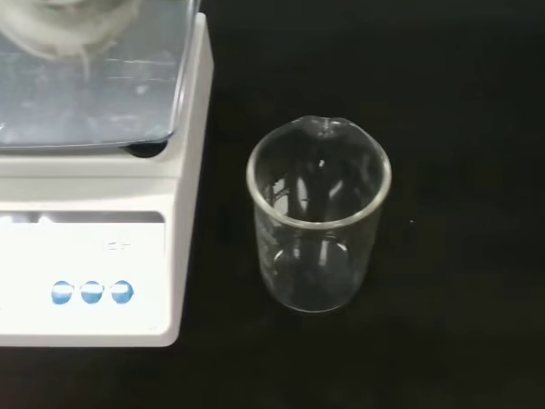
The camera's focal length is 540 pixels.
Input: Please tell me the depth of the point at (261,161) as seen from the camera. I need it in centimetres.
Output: around 27.7 cm
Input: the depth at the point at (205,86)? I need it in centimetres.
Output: around 39.5 cm
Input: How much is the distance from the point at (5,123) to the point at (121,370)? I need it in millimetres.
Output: around 153 mm
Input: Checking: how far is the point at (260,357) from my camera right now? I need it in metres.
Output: around 0.304 m
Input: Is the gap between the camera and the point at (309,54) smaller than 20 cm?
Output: no
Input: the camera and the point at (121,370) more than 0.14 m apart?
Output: yes
